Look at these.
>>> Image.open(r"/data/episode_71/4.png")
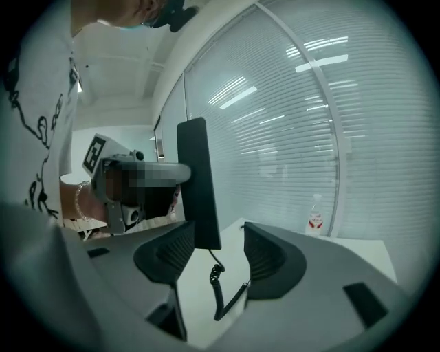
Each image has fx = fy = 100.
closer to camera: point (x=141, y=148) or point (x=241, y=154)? point (x=241, y=154)
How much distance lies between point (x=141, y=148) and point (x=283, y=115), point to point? approximately 3204 millimetres
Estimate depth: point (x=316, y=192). approximately 367 millimetres
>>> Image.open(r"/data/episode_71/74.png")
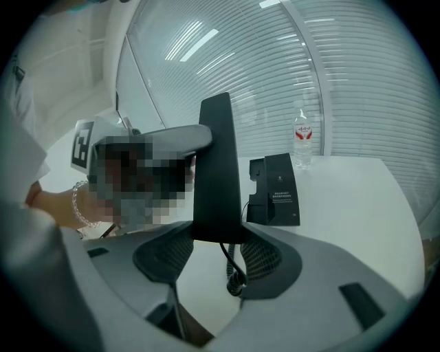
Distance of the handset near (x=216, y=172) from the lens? approximately 99 millimetres
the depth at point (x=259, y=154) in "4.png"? approximately 555 millimetres
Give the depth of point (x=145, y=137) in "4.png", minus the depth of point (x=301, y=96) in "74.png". 2181 millimetres
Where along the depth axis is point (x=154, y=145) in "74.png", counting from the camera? approximately 82 millimetres
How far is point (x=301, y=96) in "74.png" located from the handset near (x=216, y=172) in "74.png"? approximately 468 millimetres
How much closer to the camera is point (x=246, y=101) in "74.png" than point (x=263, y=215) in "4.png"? 171 millimetres
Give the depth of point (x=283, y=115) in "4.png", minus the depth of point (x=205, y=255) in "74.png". 170 millimetres
